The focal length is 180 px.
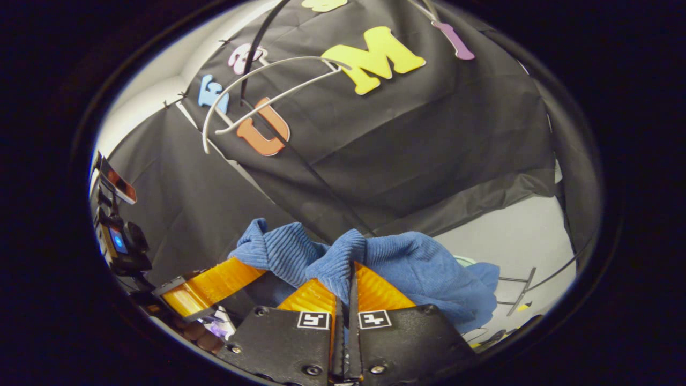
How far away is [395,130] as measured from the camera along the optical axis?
2.353 feet

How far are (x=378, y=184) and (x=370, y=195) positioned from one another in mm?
81

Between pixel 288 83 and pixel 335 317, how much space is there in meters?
0.898

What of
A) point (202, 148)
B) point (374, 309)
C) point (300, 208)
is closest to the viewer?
point (374, 309)

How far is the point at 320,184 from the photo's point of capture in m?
0.889

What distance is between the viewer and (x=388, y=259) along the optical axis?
6.59 inches

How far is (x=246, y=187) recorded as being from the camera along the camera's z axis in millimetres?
840

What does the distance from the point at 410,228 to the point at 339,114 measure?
873mm

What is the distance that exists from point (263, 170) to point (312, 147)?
0.281m

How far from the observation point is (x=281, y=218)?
1.021 meters

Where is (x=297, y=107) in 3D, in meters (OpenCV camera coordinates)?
(-0.188, -0.522, 0.659)

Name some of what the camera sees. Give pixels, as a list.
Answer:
- white hanger [257,99]

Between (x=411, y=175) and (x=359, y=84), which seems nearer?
(x=359, y=84)

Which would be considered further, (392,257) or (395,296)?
(392,257)

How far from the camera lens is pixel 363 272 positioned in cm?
12.4

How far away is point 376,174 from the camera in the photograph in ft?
2.923

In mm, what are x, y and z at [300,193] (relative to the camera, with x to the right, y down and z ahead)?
(-211, -100, 949)

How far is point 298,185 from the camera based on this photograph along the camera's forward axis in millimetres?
907
